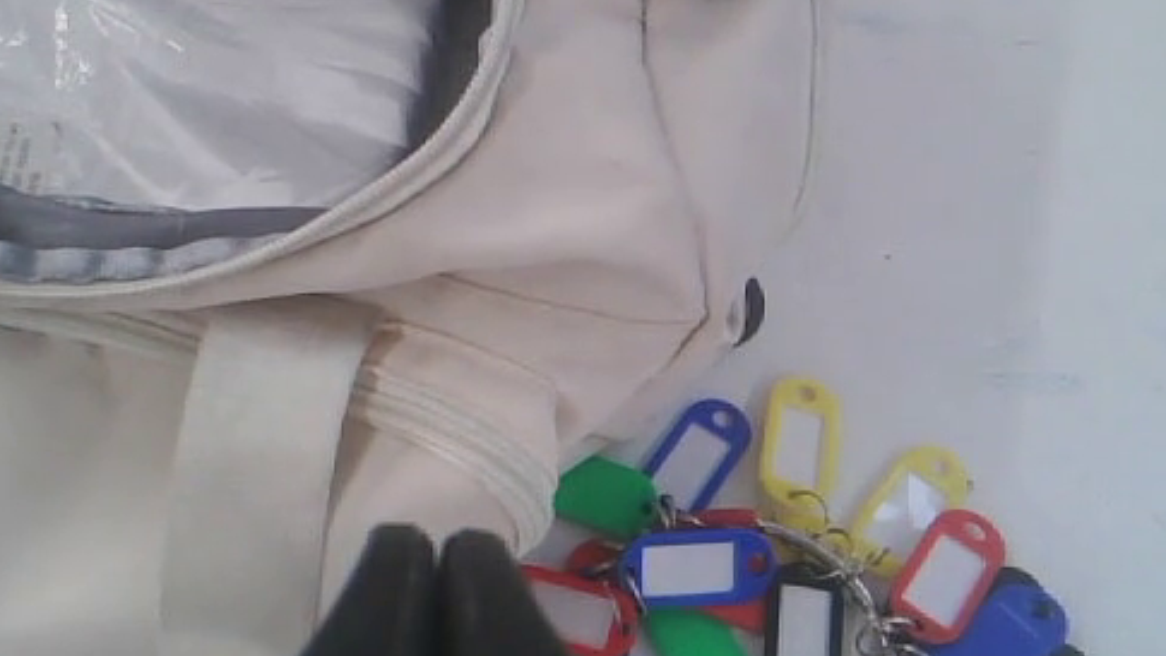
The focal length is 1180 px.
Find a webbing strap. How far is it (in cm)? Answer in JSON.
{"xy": [260, 476], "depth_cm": 26.5}
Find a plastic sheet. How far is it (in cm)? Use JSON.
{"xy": [80, 44], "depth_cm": 37.7}
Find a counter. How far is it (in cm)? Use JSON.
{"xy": [1042, 140], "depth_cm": 43.1}
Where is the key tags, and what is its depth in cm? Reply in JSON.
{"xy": [801, 645], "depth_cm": 34.4}
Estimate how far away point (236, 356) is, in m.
0.27
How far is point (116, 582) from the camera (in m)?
0.29
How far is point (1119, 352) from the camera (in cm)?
38.9
